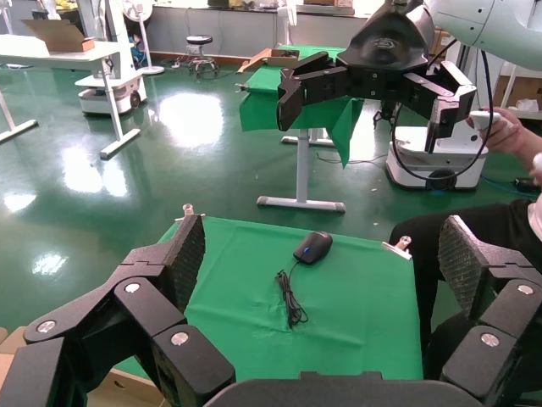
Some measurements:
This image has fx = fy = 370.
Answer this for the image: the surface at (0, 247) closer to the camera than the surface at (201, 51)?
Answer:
yes
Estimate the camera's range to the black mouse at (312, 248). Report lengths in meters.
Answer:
approximately 0.79 m
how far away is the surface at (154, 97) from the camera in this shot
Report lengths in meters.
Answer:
approximately 3.88 m
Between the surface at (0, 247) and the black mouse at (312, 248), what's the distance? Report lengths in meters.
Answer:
approximately 1.92 m
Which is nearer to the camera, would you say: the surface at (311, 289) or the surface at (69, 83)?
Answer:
the surface at (311, 289)
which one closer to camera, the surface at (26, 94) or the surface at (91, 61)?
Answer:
the surface at (91, 61)
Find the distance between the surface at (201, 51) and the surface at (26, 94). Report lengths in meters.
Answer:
approximately 2.14 m
